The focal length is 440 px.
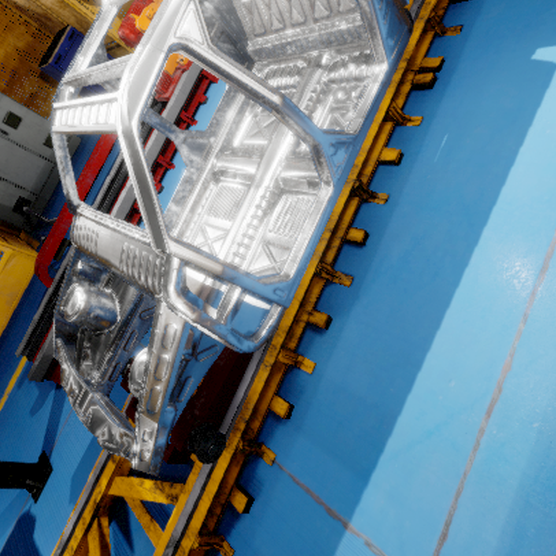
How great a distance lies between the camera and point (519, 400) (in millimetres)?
2161

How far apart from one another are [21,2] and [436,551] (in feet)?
32.9

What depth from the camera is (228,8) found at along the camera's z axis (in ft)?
12.4

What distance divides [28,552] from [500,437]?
15.5 feet

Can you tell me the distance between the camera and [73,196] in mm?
3278

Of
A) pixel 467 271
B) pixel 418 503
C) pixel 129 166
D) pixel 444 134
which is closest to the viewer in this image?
pixel 129 166

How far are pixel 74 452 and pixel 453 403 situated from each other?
13.1 ft

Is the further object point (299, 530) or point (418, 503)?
point (299, 530)

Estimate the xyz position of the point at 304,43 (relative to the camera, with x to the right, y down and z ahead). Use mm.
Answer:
(224, -1953, 3498)

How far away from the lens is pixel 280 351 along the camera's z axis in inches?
118

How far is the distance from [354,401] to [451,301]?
85 cm

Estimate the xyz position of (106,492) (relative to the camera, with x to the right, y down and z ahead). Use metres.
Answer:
(-1.42, 1.75, 3.77)

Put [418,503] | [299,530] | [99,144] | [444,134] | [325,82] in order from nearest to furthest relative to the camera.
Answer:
[418,503] < [299,530] < [444,134] < [325,82] < [99,144]

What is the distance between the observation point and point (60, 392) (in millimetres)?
5367

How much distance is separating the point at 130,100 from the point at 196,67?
12.8ft

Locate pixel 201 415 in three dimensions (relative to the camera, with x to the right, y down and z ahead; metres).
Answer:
(-0.51, 0.91, 3.01)

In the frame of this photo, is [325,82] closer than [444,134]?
No

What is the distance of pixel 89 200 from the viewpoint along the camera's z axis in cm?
714

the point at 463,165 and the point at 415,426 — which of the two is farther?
the point at 463,165

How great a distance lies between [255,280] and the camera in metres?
2.46

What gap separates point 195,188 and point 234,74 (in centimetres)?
196

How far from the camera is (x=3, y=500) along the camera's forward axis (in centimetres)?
534

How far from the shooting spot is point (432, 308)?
2.61 metres
